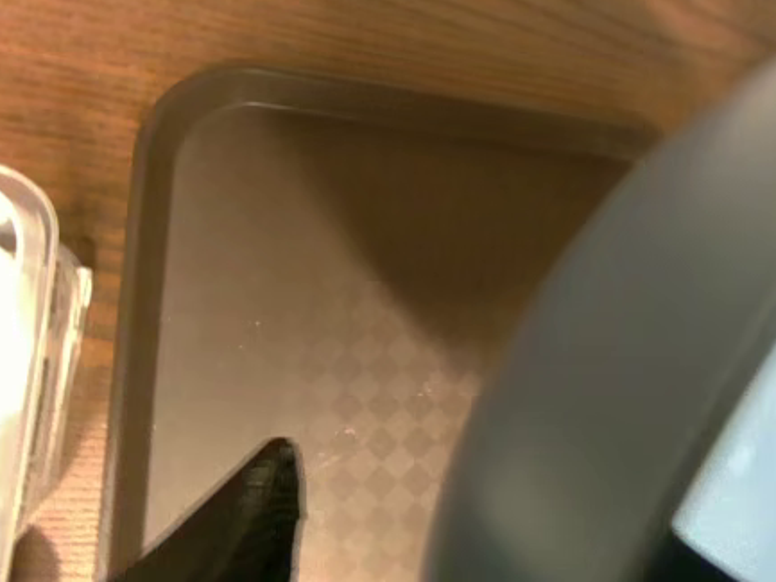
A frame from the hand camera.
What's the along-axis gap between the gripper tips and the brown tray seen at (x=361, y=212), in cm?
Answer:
19.2 centimeters
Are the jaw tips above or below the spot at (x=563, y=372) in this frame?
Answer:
Below
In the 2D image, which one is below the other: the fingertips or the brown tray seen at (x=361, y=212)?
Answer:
The fingertips
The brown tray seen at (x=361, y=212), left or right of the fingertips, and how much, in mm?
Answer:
Left: 27 millimeters
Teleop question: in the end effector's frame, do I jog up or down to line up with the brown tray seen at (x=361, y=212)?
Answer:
Down
